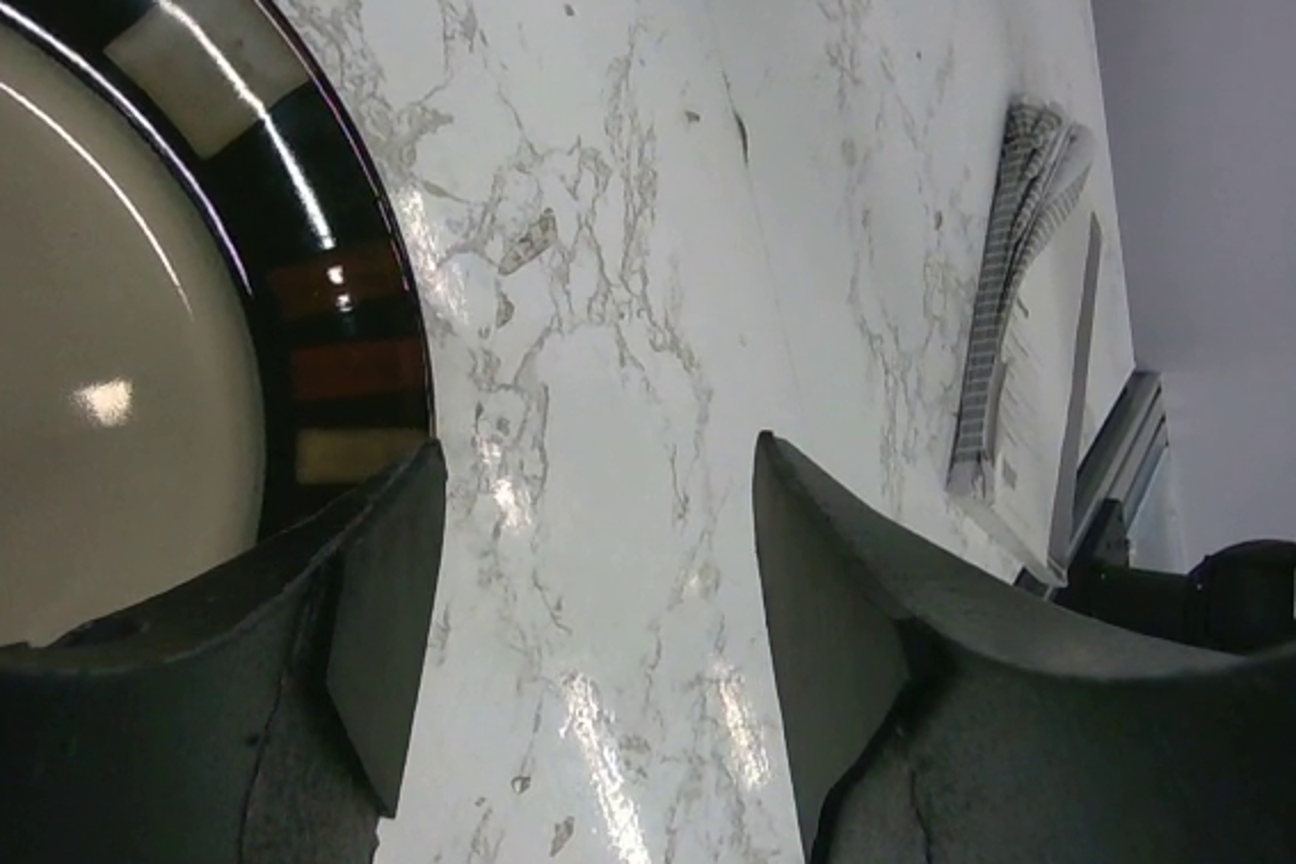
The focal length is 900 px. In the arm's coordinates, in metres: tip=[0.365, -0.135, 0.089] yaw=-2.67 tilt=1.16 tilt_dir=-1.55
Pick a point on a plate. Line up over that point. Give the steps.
Plate: pixel (142, 328)
Spot straight below the gripper: (348, 454)
Error right in the image: about -0.049 m
Error up in the image: about 0.024 m
Image right, in the arm's axes = (cos(yaw), sin(yaw)) = (cos(-2.67), sin(-2.67)) = (-0.891, -0.454)
Image up, in the arm's axes = (-sin(yaw), cos(yaw)) = (0.454, -0.891)
Move = error right * image right + error up * image up = -0.049 * (-0.891, -0.454) + 0.024 * (0.454, -0.891) = (0.055, 0.001) m
New position = tip + move = (0.365, -0.135) + (0.055, 0.001) = (0.420, -0.134) m
Length of the move = sqrt(0.055^2 + 0.001^2) = 0.055 m
Already lined up (within 0.02 m)? 0.055 >= 0.02, so no
